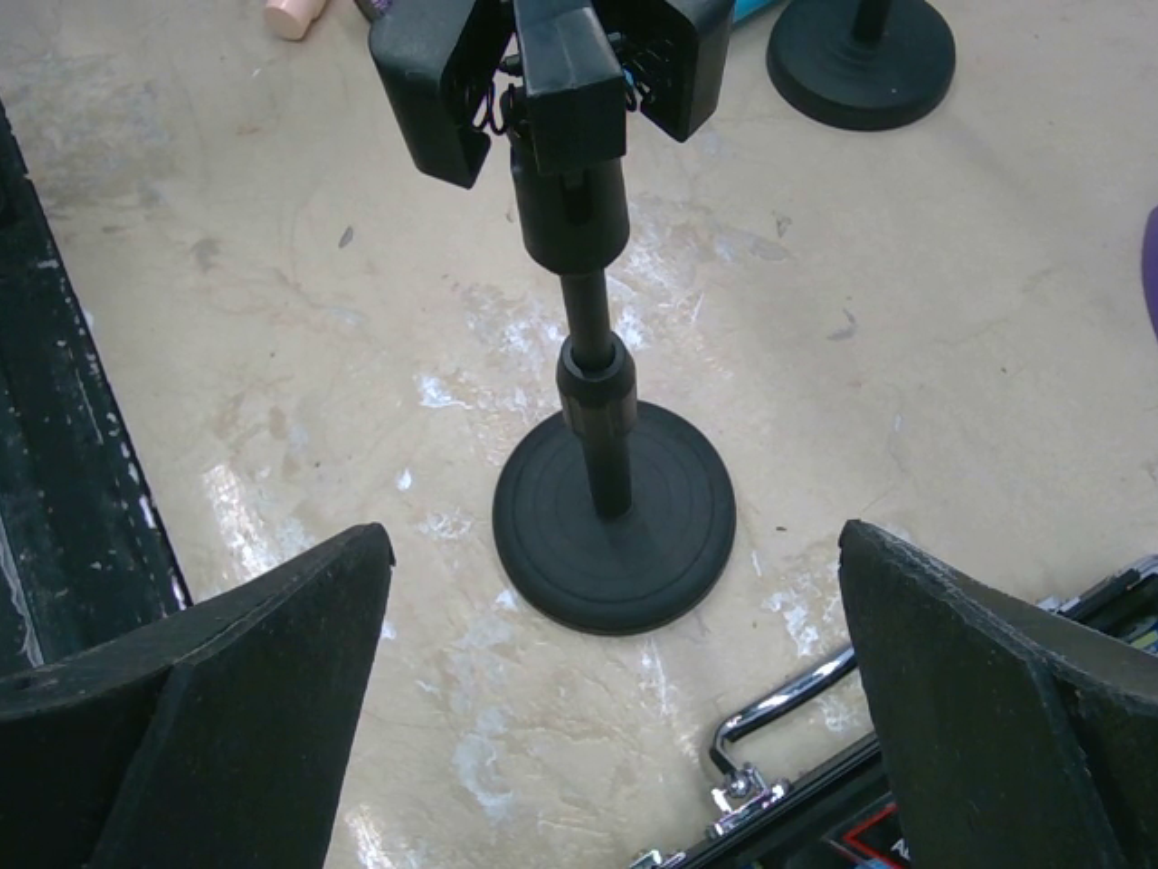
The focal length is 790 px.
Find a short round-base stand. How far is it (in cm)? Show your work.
Position in the image: (862, 53)
Edges: (768, 65), (954, 65)
Apparent size = 954 - 768 = 186 px
Actual size ≈ 10.7 cm
Distance = focal length × actual size / apparent size = 790 × 10.7 / 186 = 45.4 cm
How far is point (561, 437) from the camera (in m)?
0.366
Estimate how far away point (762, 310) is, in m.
0.404
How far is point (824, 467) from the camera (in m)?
0.370
